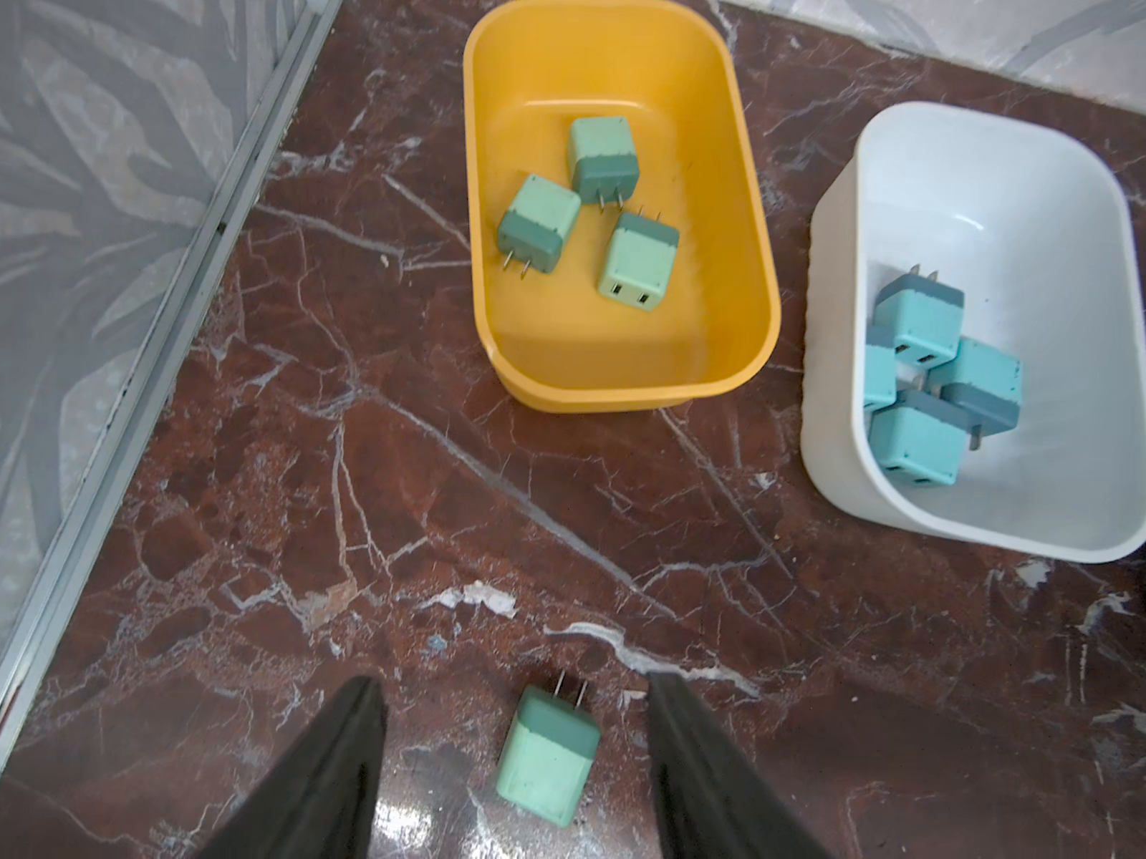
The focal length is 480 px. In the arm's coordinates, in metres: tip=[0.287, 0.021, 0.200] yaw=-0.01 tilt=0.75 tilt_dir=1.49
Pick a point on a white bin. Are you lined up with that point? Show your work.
White bin: pixel (976, 195)
Going straight down, the gripper lands at: (491, 616)
Offset right in the picture ≈ 0.332 m
Offset up in the picture ≈ 0.257 m
Picture right, in the arm's axes = (cos(yaw), sin(yaw)) = (cos(-0.01), sin(-0.01)) = (1.000, -0.010)
Picture up, in the arm's axes = (-sin(yaw), cos(yaw)) = (0.010, 1.000)
Move = offset right × picture right + offset up × picture up = 0.332 × (1.000, -0.010) + 0.257 × (0.010, 1.000) = (0.335, 0.254) m
Goal = tip + move = (0.287, 0.021) + (0.335, 0.254) = (0.622, 0.275) m
Distance to move = √(0.335² + 0.254²) = 0.420 m
Lined up (within 0.02 m)? 0.420 ≥ 0.02, so no
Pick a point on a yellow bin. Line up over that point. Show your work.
Yellow bin: pixel (561, 61)
Going straight down, the gripper lands at: (491, 616)
Offset right in the picture ≈ 0.044 m
Offset up in the picture ≈ 0.335 m
Picture right, in the arm's axes = (cos(yaw), sin(yaw)) = (cos(-0.01), sin(-0.01)) = (1.000, -0.010)
Picture up, in the arm's axes = (-sin(yaw), cos(yaw)) = (0.010, 1.000)
Move = offset right × picture right + offset up × picture up = 0.044 × (1.000, -0.010) + 0.335 × (0.010, 1.000) = (0.047, 0.335) m
Goal = tip + move = (0.287, 0.021) + (0.047, 0.335) = (0.334, 0.356) m
Distance to move = √(0.047² + 0.335²) = 0.338 m
Lined up already (within 0.02 m)? 0.338 ≥ 0.02, so no
